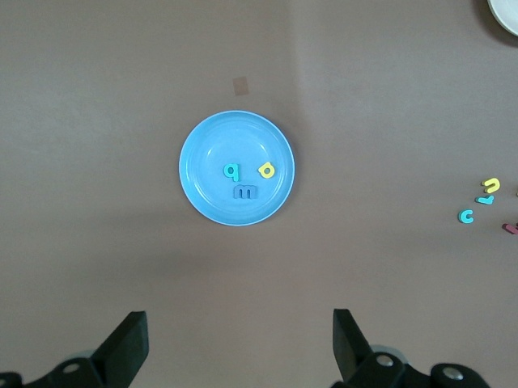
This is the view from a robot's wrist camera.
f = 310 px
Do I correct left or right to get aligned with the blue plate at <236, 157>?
Left.
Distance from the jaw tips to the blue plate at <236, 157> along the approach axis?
39.9cm.
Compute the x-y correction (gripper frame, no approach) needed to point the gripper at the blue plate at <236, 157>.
3.4cm left, 9.9cm up.
